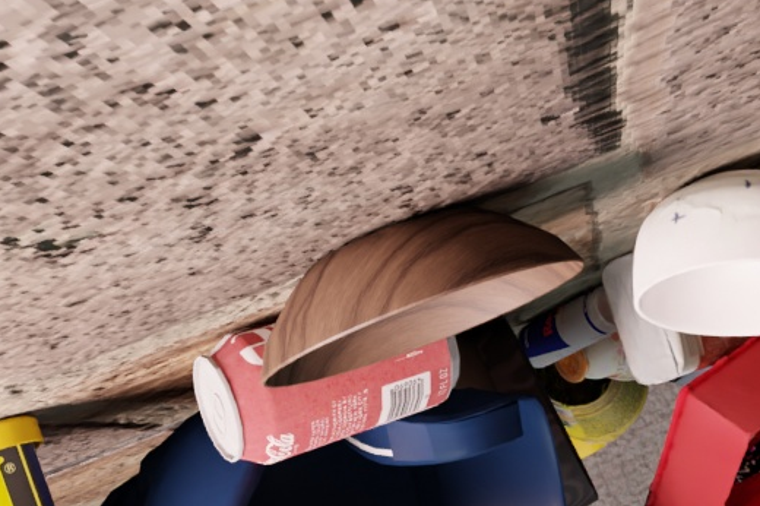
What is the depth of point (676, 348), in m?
0.846
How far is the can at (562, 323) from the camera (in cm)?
90.9
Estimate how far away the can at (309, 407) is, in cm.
54.2
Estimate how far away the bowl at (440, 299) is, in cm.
47.1
